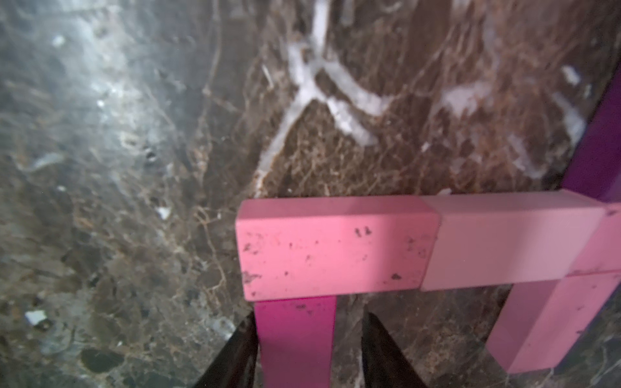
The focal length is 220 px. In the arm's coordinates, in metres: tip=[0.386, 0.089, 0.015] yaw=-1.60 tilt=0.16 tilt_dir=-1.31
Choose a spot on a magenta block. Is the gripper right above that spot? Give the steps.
Magenta block: at (295, 339)
Where the gripper would land: (309, 323)
Offset right in the image ≈ -0.007 m
Offset up in the image ≈ 0.008 m (measured in the arm's xy plane; from this camera angle, the point appears below the landing spot)
Image right, in the arm's axes = (cos(yaw), sin(yaw)) = (cos(-1.60), sin(-1.60)) = (-0.029, -1.000)
Image up, in the arm's axes = (-sin(yaw), cos(yaw)) = (1.000, -0.029)
Move = offset right * image right + offset up * image up = -0.007 * (-0.029, -1.000) + 0.008 * (1.000, -0.029) = (0.008, 0.007) m
Target = tip + move = (0.386, 0.089) + (0.008, 0.007) = (0.394, 0.096) m
Length of the move = sqrt(0.008^2 + 0.007^2) = 0.011 m
Lined up (within 0.02 m)? 0.011 < 0.02, so yes
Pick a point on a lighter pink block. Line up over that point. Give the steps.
Lighter pink block: at (510, 242)
Where the gripper would land: (309, 323)
Offset right in the image ≈ 0.067 m
Offset up in the image ≈ 0.043 m
Image right, in the arm's axes = (cos(yaw), sin(yaw)) = (cos(-1.60), sin(-1.60)) = (-0.029, -1.000)
Image up, in the arm's axes = (-sin(yaw), cos(yaw)) = (1.000, -0.029)
Move = offset right * image right + offset up * image up = 0.067 * (-0.029, -1.000) + 0.043 * (1.000, -0.029) = (0.041, -0.068) m
Target = tip + move = (0.386, 0.089) + (0.041, -0.068) = (0.427, 0.021) m
Length of the move = sqrt(0.041^2 + (-0.068)^2) = 0.079 m
Lined up before moving (within 0.02 m)? 0.079 >= 0.02, so no
